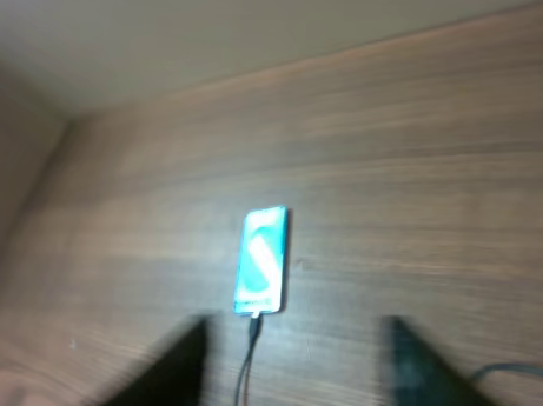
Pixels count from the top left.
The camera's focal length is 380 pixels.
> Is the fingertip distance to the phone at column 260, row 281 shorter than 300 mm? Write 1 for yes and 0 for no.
0
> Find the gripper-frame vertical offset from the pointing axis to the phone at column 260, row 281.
down 242 mm
